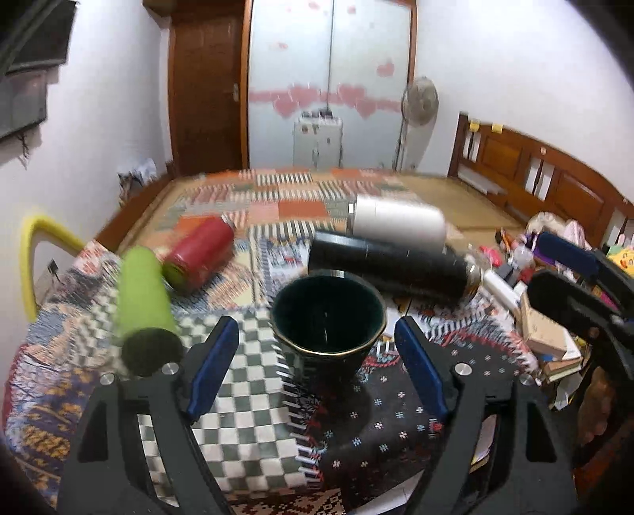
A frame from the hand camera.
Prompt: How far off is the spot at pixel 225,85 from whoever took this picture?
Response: 2.00 m

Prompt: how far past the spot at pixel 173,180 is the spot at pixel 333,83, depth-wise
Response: 0.55 m

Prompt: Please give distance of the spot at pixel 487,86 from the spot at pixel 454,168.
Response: 0.70 m

